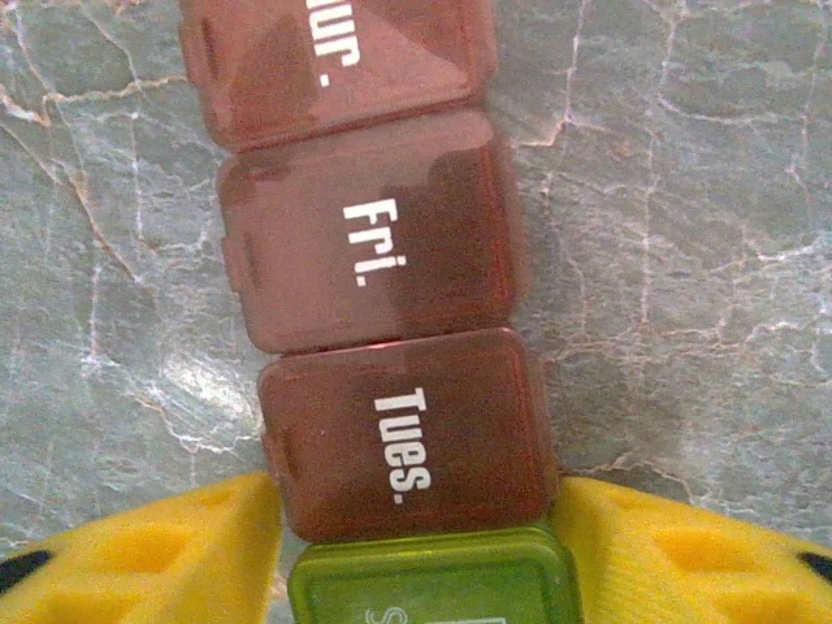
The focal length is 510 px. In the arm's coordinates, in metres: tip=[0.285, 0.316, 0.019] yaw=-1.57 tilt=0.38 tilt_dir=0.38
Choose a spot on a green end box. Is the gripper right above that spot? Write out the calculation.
Green end box: pixel (510, 575)
Going straight down, the gripper lands at: (423, 498)
Gap right in the image ≈ 0.015 m
Gap up in the image ≈ 0.000 m
Image right, in the arm's axes = (cos(yaw), sin(yaw)) = (cos(-1.57), sin(-1.57)) = (0.001, -1.000)
Image up, in the arm's axes = (-sin(yaw), cos(yaw)) = (1.000, 0.001)
Move = gap right · image right + gap up · image up = 0.015 · (0.001, -1.000) + 0.000 · (1.000, 0.001) = (0.000, -0.015) m
New position = tip + move = (0.285, 0.316) + (0.000, -0.015) = (0.285, 0.301) m
Distance to move = √(0.000² + (-0.015)²) = 0.015 m
Lined up (within 0.02 m)? 0.015 < 0.02, so yes
